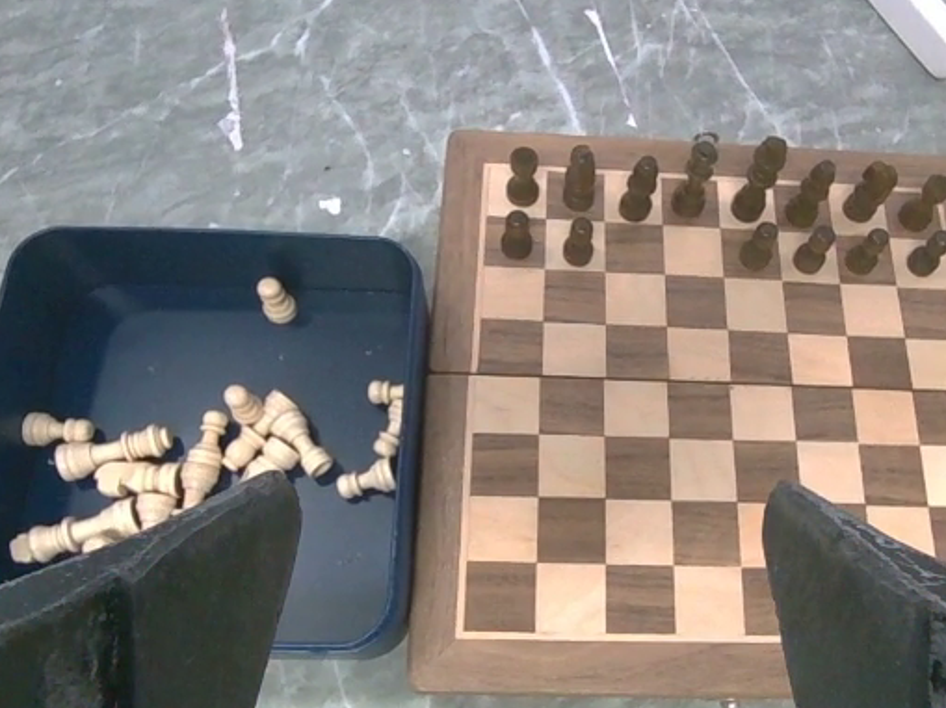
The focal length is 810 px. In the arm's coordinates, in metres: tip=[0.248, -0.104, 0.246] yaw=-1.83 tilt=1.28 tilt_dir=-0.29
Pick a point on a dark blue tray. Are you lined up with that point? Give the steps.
Dark blue tray: at (335, 270)
Where the gripper would land, going straight down: (506, 624)
Offset right in the image: about -0.090 m
Offset up in the image: about 0.169 m
Image right, in the arm's axes = (cos(yaw), sin(yaw)) = (cos(-1.83), sin(-1.83)) = (-0.256, -0.967)
Image up, in the arm's axes = (-sin(yaw), cos(yaw)) = (0.967, -0.256)
Move = offset right * image right + offset up * image up = -0.090 * (-0.256, -0.967) + 0.169 * (0.967, -0.256) = (0.186, 0.044) m
Target = tip + move = (0.248, -0.104) + (0.186, 0.044) = (0.434, -0.060) m
Distance to move = sqrt(0.186^2 + 0.044^2) = 0.191 m
Lined up (within 0.02 m)? 0.191 >= 0.02, so no
